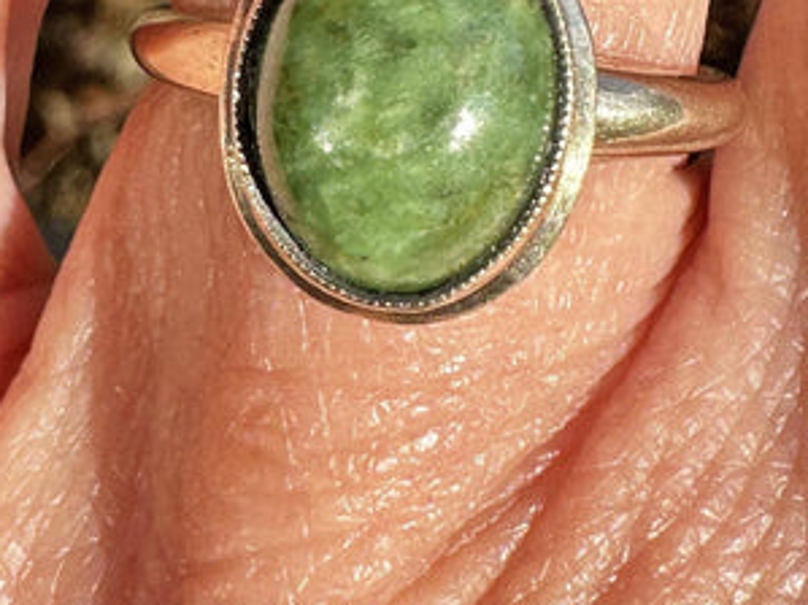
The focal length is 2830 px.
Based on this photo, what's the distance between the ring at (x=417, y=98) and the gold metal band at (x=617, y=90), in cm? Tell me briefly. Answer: Roughly 0.8 cm.
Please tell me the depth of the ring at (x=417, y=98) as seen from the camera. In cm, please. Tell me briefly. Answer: 9.3 cm, roughly.
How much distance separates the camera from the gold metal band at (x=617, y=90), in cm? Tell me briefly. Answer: Approximately 9.6 cm.
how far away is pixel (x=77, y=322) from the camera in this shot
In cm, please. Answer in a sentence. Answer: Pixel (x=77, y=322) sits about 10.8 cm away.
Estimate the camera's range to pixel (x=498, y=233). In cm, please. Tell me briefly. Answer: Estimated at 9.3 cm.
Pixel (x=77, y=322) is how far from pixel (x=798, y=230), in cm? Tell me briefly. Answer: approx 2.7 cm
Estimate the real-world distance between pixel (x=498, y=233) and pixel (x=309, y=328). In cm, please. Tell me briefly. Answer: Just about 1.2 cm.
